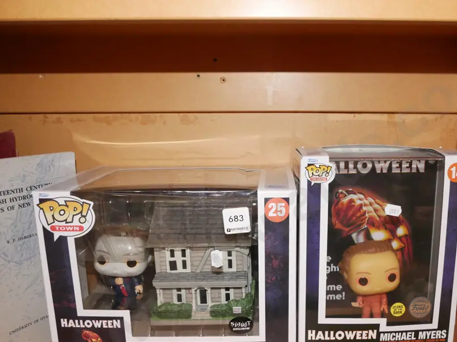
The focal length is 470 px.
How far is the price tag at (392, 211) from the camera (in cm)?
53.5
